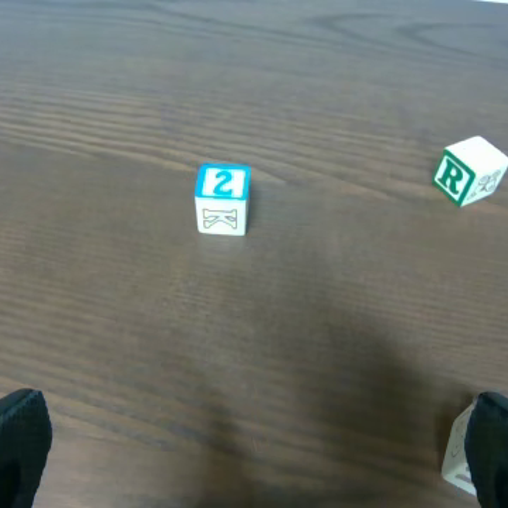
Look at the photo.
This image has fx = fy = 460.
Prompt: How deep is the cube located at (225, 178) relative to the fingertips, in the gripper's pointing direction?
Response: 186 millimetres.

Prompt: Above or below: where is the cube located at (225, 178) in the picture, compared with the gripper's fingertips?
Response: Above.

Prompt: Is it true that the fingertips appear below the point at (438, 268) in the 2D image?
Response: Yes.

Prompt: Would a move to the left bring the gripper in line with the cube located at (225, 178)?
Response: Yes.

